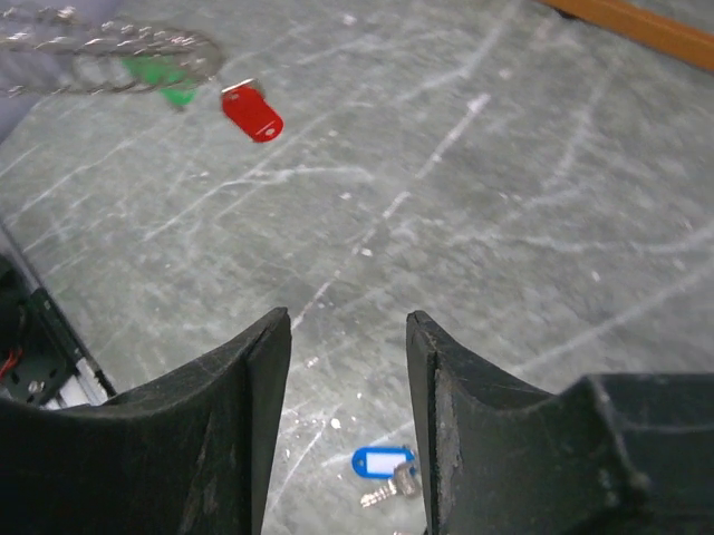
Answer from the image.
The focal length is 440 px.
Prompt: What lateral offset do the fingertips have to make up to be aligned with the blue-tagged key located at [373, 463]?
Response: right by 0.9 centimeters

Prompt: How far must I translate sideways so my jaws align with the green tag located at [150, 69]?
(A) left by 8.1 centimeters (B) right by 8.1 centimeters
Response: A

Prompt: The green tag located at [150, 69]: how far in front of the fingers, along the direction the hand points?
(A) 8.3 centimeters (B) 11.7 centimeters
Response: A

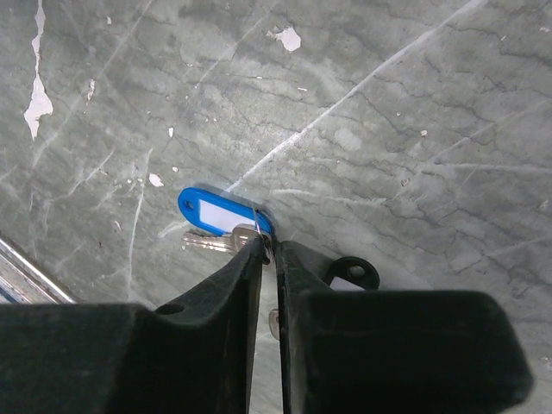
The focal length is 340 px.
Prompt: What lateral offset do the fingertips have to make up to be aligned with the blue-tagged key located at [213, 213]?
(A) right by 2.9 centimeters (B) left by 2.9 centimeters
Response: B

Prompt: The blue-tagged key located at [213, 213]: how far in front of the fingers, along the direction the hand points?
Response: 1.5 centimeters

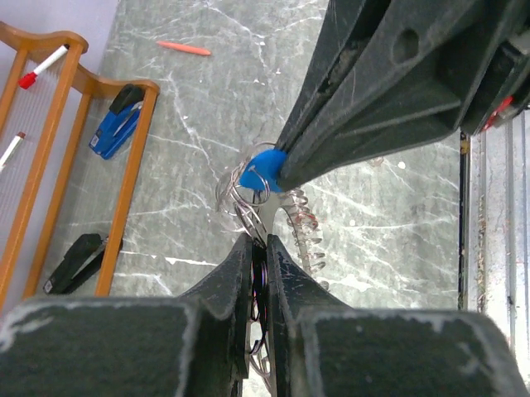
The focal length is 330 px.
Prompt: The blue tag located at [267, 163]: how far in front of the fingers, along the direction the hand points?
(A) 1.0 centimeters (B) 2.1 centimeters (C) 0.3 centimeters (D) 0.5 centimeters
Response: B

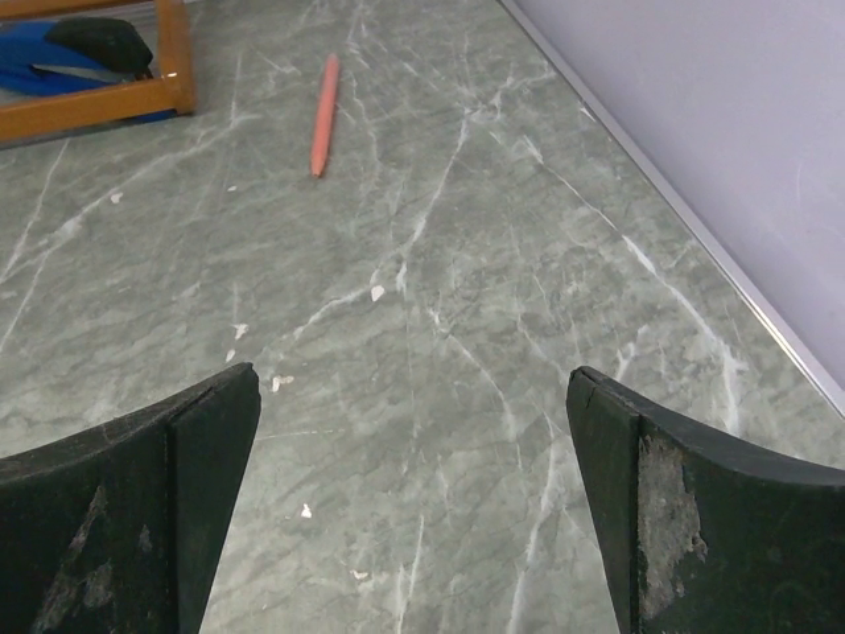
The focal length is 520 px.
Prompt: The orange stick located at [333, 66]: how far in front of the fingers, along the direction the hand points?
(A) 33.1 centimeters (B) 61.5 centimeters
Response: A

